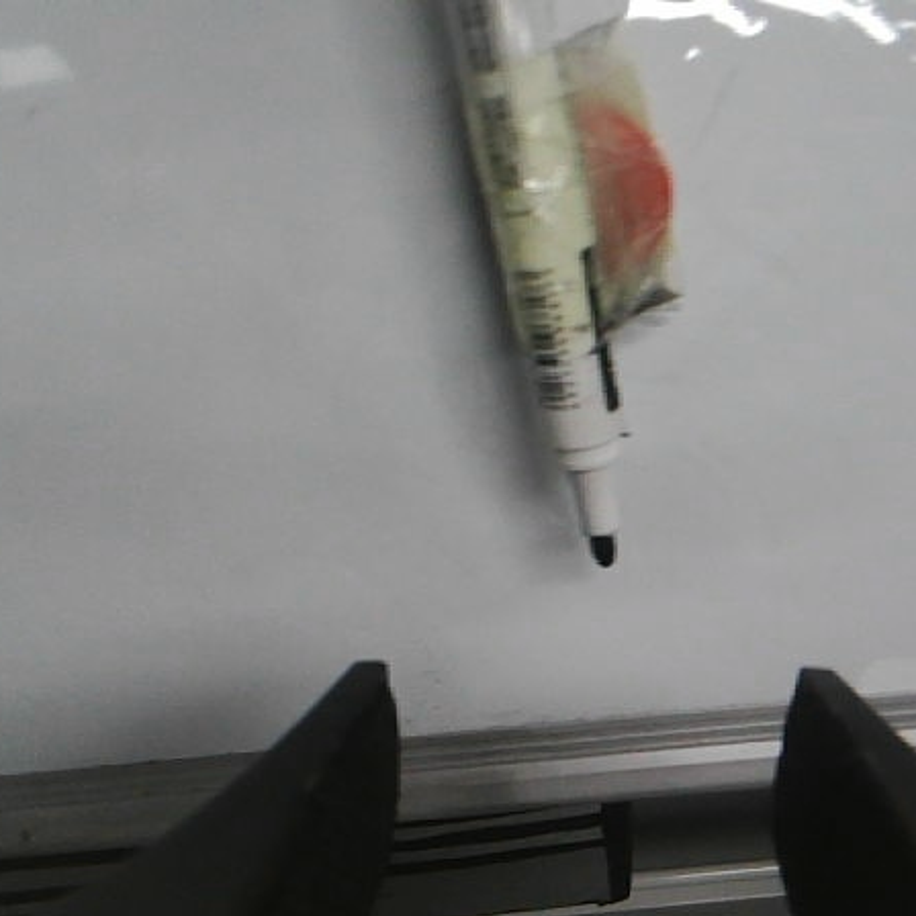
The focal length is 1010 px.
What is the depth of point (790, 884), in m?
0.110
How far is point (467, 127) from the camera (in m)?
0.173
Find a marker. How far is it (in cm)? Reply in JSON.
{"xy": [524, 138], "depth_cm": 14.9}
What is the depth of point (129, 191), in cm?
17.3
